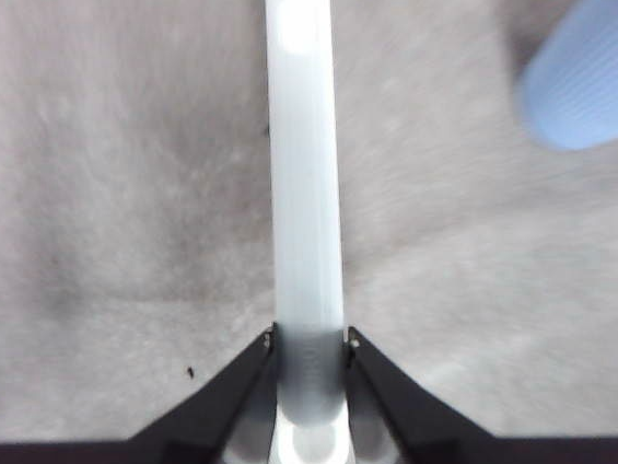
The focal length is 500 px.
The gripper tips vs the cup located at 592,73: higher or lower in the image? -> In the image, the gripper tips appear lower than the cup located at 592,73.
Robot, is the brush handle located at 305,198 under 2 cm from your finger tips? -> no
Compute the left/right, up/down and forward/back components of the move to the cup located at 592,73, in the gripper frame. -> Go 11.9 cm to the right, 6.5 cm up and 10.8 cm forward.
